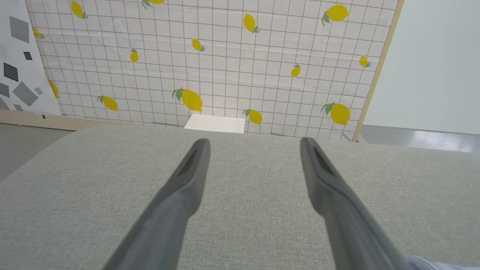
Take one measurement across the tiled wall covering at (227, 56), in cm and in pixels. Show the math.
Actual size ≈ 126.2 cm
Edges: (38, 41), (375, 68)
Apparent size = √((375 − 38)² + (68 − 41)²) = 338 px
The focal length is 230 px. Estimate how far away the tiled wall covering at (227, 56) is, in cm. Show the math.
Depth = focal length × actual size ÷ apparent size = 230 × 126.2 ÷ 338 = 85.9 cm
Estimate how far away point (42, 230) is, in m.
0.216
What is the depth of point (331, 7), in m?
0.729
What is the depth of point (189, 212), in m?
0.080
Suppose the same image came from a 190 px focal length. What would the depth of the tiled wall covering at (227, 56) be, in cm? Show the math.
Depth = focal length × actual size ÷ apparent size = 190 × 126.2 ÷ 338 = 70.9 cm
